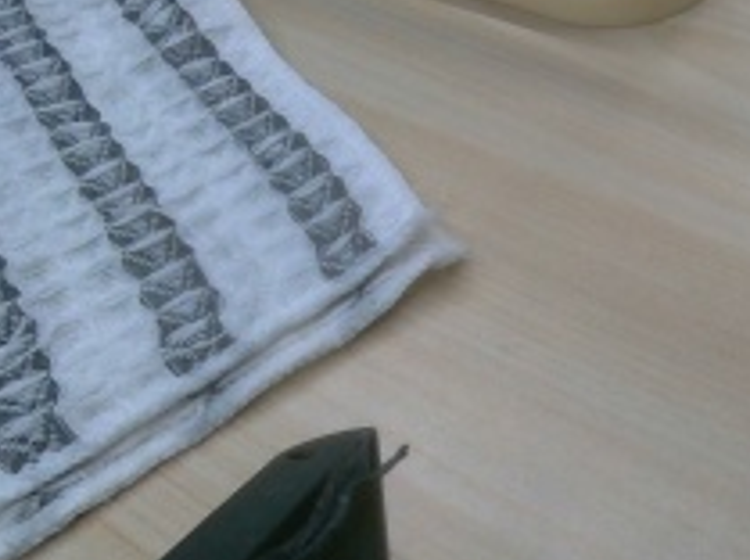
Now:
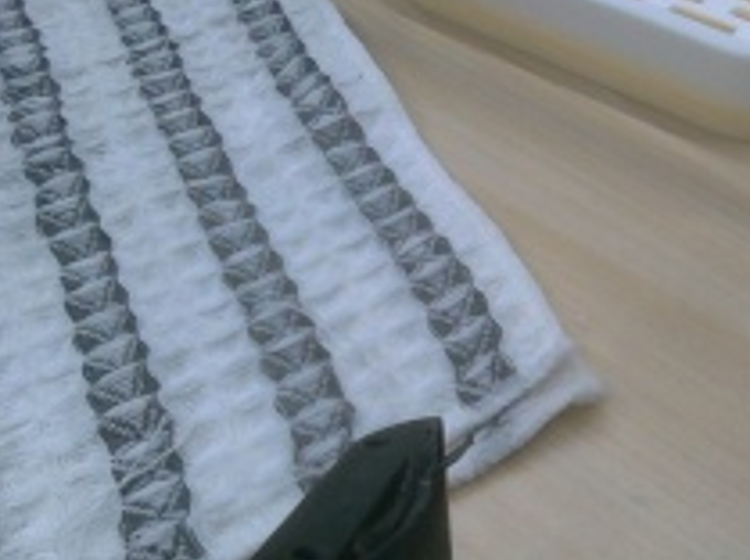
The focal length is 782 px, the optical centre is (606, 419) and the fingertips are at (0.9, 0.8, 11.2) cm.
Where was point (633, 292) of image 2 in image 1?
[491, 167]
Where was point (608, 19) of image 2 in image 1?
out of view
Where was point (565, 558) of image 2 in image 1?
[435, 406]
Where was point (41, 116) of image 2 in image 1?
out of view
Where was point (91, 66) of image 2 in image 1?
out of view
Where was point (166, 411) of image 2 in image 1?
[28, 314]
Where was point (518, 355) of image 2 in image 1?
[378, 229]
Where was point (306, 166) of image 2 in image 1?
[159, 85]
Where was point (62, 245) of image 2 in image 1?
out of view
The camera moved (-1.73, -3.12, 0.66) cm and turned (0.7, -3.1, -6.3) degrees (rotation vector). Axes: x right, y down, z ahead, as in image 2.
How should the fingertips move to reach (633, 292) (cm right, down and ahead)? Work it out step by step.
In image 1: (491, 167)
Lens distortion: small
Without the rotation = (491, 167) rotated by (-0.7, 3.1, 6.3) degrees = (562, 170)
Shift in y = 170 - 292 = -122 px
Pixels from centre = 170 - 419 = -249 px
Depth = (focal length · move down - pixels from centre · move ahead) / shift = (782 · (-3.12) - (-249) · 0.66) / (-122) = (-2439.84 - (-164.34)) / (-122) = -2275.5 / (-122) = 18.7 cm
Right of the camera = (x - centre x) · depth / focal length = (633 - 606) · 18.7 / 782 = 0.6 cm
Down from the camera = (y - centre y) · depth / focal length = (292 - 419) · 18.7 / 782 = -3.0 cm
Offset = (right, down, depth) - fingertips = (0.6, -3.0, 18.7) - (0.9, 0.8, 11.2) = (-0.3, -3.8, 7.5) cm
Between the fingers? no
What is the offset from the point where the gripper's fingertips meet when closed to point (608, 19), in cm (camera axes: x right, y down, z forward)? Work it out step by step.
In image 1: out of view, so can't triangulate
Estimated depth ≈ 20.9 cm
Right of the camera = (x - centre x) · depth / focal length = (608 - 606) · 20.9 / 782 = 0.1 cm
Down from the camera = (y - centre y) · depth / focal length = (19 - 419) · 20.9 / 782 = -10.7 cm
Offset = (right, down, depth) - fingertips = (0.1, -10.7, 20.9) - (0.9, 0.8, 11.2) = (-0.8, -11.5, 9.7) cm
Between the fingers? no
